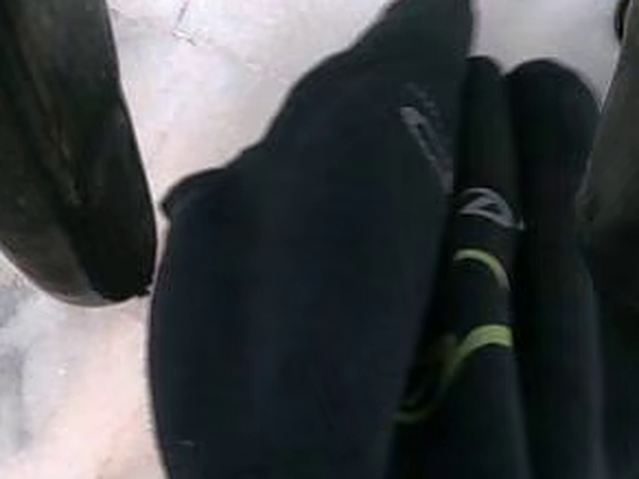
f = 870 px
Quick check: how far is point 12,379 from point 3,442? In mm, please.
75
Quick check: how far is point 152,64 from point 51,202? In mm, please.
749
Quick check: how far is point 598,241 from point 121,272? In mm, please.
54
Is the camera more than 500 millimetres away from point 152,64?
Yes
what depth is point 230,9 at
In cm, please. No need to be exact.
78
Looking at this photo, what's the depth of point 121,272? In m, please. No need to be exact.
0.10
